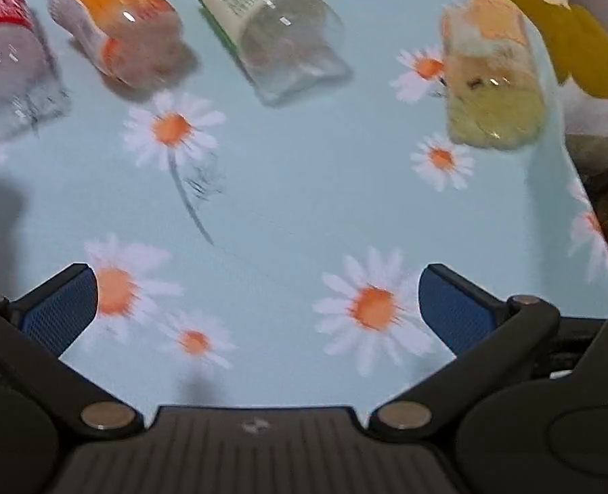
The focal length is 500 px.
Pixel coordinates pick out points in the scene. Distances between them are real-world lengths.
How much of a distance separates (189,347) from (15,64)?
189 millimetres

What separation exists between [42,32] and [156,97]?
0.389ft

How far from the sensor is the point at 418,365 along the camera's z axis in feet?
0.795

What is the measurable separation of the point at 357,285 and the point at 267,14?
15.5 cm

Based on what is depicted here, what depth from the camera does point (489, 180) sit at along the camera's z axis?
28.5cm

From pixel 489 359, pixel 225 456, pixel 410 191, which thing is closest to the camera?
pixel 225 456

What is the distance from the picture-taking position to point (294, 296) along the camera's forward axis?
0.252m

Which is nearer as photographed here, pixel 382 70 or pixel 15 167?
pixel 15 167

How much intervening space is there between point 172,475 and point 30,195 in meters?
0.260

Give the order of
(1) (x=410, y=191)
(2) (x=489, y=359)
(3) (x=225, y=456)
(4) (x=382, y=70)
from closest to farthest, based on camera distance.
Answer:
1. (3) (x=225, y=456)
2. (2) (x=489, y=359)
3. (1) (x=410, y=191)
4. (4) (x=382, y=70)

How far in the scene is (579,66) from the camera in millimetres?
435

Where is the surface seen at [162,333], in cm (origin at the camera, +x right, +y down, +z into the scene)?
(-6.8, 4.4, 24.0)

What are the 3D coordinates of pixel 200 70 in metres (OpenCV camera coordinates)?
(-0.066, -0.112, 0.303)

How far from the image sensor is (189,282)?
25.0 centimetres

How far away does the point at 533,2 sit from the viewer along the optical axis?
17.41 inches

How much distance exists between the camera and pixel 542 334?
81 mm

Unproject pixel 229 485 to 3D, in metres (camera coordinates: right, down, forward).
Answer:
(-0.007, 0.026, 0.050)

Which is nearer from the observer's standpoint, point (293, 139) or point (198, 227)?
point (198, 227)

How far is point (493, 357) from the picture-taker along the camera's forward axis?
0.076 m

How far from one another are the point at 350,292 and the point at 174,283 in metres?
0.088

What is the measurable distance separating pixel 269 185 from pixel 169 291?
0.079 m

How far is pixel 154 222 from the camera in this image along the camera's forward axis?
261 mm

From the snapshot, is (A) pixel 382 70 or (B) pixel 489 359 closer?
(B) pixel 489 359
